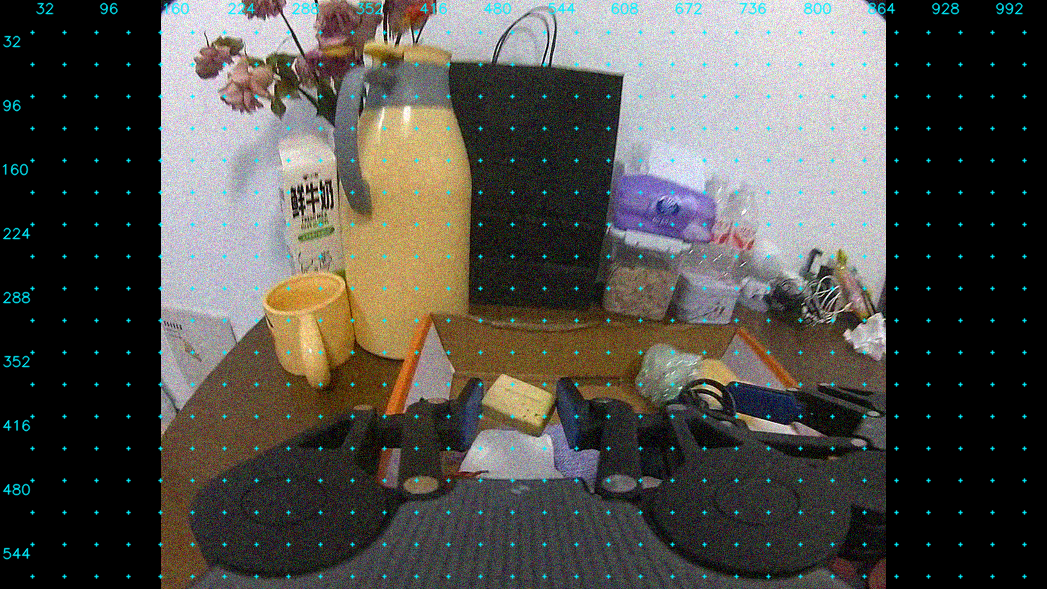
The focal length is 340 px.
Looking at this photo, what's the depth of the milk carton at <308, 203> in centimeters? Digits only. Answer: 34.0
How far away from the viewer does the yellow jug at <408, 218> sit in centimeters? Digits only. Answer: 27.8
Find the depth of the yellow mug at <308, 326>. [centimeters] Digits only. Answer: 25.3
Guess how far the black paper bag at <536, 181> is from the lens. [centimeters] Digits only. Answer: 40.3
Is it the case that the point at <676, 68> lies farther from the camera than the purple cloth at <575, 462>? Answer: yes
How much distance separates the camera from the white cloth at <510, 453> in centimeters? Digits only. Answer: 22.2
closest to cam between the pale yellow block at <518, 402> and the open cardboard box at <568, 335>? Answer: pale yellow block
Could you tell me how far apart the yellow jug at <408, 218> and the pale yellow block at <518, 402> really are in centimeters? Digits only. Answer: 20.1
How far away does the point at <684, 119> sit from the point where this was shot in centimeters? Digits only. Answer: 45.2
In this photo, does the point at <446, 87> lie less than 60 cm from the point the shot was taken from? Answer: yes
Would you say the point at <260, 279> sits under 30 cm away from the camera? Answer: no
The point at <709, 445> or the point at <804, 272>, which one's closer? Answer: point at <709, 445>
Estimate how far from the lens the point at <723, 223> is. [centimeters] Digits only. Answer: 48.2
